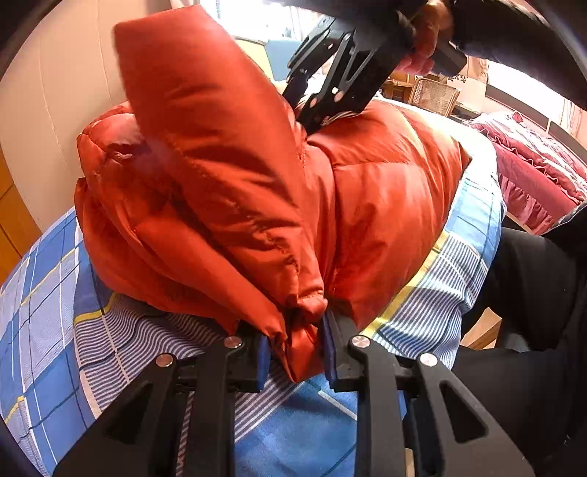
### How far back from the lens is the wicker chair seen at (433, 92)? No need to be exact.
roughly 118cm

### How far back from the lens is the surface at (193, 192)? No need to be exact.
roughly 8cm

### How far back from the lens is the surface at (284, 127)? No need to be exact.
roughly 8cm

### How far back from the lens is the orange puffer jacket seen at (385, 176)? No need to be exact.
roughly 10cm

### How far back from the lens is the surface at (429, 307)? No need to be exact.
roughly 14cm

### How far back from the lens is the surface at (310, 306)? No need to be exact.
roughly 9cm

